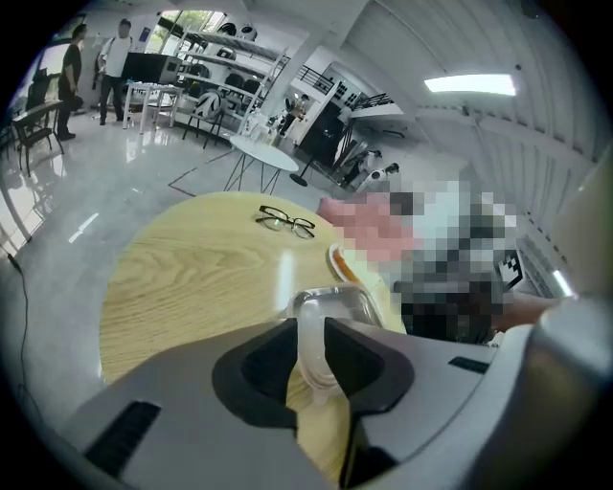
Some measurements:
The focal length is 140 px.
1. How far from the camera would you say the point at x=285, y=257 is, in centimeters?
27.1 centimeters
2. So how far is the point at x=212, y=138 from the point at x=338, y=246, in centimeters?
318.8 centimeters
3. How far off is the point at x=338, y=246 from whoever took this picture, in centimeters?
38.5 centimeters
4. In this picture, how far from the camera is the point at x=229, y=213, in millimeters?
259 millimeters
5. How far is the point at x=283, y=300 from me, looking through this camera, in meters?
0.211 meters
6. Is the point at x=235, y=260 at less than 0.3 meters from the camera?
yes
